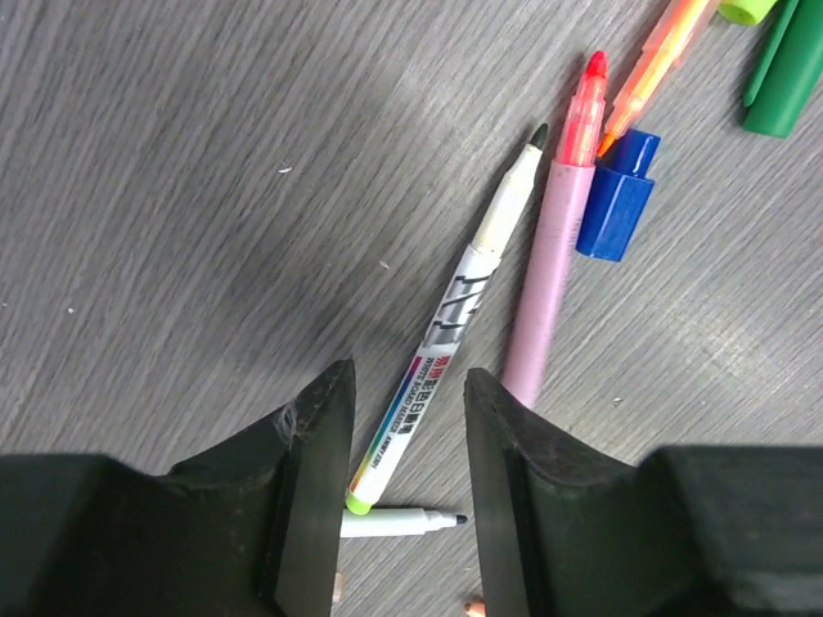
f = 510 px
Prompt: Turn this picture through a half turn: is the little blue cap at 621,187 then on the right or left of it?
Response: Left

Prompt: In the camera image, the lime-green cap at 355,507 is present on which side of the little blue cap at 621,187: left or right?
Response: Left

